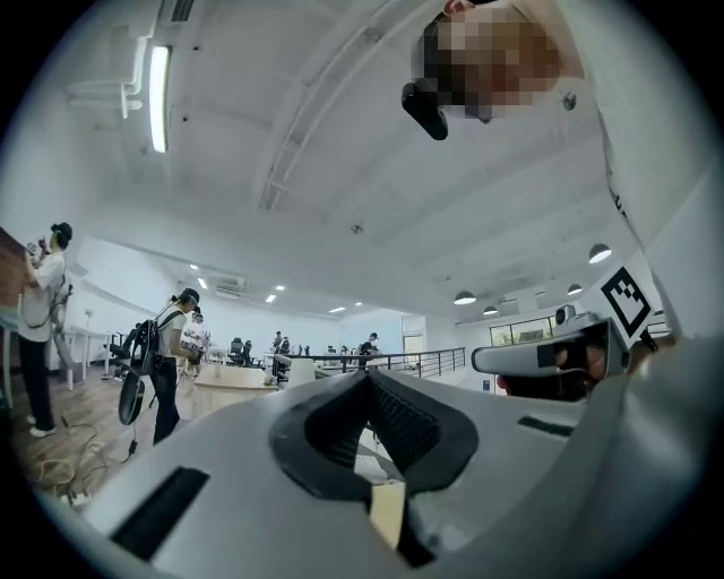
(1) What's the camera depth reading for the point at (429, 221)? Measure in cm. No need to be exact. Leave out the unit.
Solution: 332
(2) Can you estimate how far the point at (322, 198) is from the point at (352, 163)? Measure in cm. No need to be exact. Leave out the unit.
Solution: 83
(3) Depth to the point at (389, 255), please. Measure in cm. No need to be exact. Leave out the unit.
Solution: 453
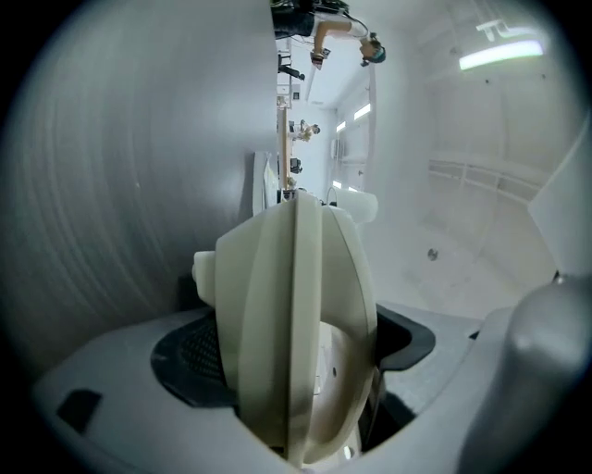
(4) What's the camera depth reading for the point at (408, 261)? Measure in cm. No need to be exact. Leave out the unit.
Solution: 287
(5) Can you estimate how far the point at (385, 225) is from the point at (397, 277)? Measure in cm. No need to be exact. Leave out the unit.
Solution: 176
(6) Depth to the point at (424, 273), please. Measure in cm. No need to be exact. Leave out the unit.
Solution: 238
